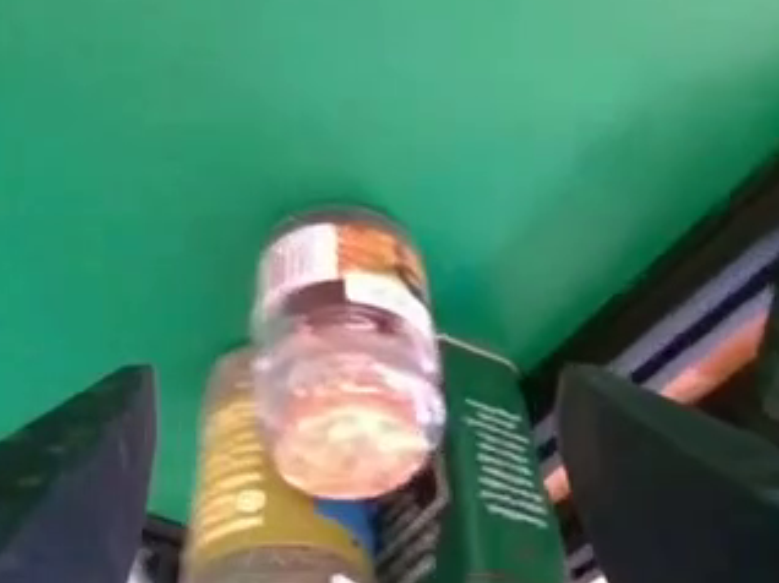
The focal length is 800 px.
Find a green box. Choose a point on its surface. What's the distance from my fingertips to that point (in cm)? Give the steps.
Where the fingertips would meet: at (374, 401), depth ≈ 10.9 cm
Green box: at (500, 498), depth ≈ 17.7 cm
Ahead = object depth - fingertip depth = 17.7 - 10.9 = 6.8 cm
Right of the fingertips ≈ 3.5 cm
Down from the fingertips ≈ 3.3 cm
Total distance = √(ahead² + right² + down²) = √(6.8² + 3.5² + 3.3²) = 8.3 cm
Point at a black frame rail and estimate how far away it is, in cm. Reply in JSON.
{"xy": [711, 246], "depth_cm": 19.0}
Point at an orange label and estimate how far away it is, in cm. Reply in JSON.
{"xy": [383, 255], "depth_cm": 18.0}
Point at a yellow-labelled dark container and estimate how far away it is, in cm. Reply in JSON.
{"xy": [248, 522], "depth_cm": 17.2}
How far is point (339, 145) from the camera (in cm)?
18.3
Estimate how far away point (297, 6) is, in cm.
16.2
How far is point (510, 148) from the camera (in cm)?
18.2
